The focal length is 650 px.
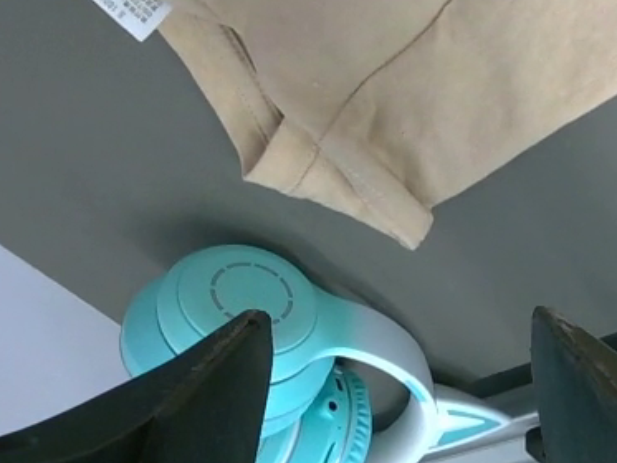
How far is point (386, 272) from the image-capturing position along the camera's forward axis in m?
0.290

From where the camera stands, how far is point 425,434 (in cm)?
32.8

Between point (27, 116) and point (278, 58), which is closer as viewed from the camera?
point (278, 58)

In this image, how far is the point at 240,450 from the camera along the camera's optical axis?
12.6 centimetres

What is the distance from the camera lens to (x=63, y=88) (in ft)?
0.864

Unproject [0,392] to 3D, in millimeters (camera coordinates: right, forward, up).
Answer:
(-173, 388, -92)

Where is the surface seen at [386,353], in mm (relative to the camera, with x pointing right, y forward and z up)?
(35, 284, -54)

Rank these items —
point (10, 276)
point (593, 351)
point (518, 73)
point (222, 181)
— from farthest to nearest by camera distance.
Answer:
point (10, 276)
point (222, 181)
point (518, 73)
point (593, 351)

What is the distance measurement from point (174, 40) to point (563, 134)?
139 mm

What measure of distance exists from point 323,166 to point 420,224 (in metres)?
0.043

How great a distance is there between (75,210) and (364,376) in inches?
6.47

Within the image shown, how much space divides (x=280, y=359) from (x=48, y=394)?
0.709 ft

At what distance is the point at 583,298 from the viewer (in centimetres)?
27.3

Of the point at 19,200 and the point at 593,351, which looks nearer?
the point at 593,351

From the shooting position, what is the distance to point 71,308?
37.4cm

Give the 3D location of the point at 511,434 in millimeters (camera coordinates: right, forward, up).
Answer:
(117, 357, -116)

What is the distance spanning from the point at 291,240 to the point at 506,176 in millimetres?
100

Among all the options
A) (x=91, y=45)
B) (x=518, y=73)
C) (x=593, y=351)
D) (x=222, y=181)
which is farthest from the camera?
(x=222, y=181)

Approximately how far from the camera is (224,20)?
20.9cm

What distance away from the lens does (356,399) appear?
1.023 feet

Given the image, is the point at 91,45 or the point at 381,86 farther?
the point at 91,45

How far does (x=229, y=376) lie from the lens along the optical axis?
0.389ft

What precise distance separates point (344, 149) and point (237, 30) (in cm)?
5.1
